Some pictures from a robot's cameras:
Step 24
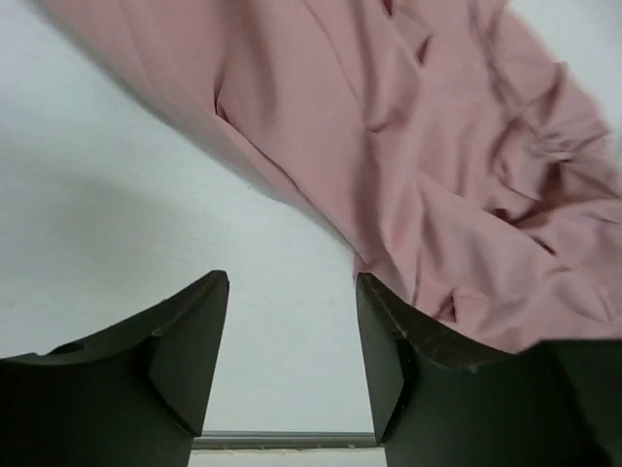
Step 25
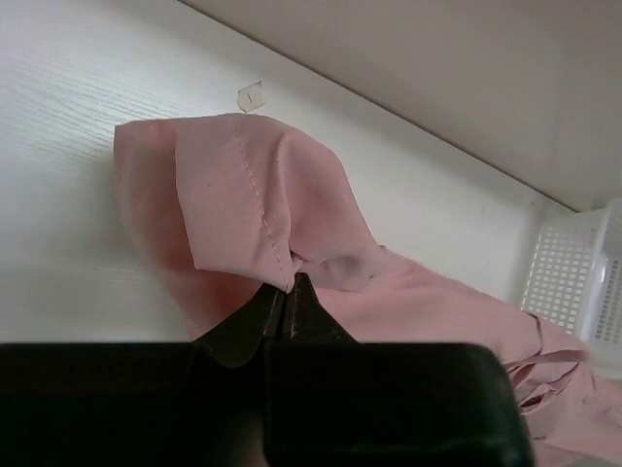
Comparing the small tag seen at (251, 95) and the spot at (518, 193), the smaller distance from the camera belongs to the small tag seen at (251, 95).
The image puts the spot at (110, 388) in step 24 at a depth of 6 cm.
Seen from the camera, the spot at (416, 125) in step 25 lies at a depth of 46 cm.
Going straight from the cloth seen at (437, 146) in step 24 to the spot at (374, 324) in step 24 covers 34 cm.
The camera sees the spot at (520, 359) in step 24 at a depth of 4 cm.
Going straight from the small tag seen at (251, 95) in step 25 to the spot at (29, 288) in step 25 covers 24 cm.
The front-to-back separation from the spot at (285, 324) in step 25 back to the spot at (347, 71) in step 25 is 28 cm.
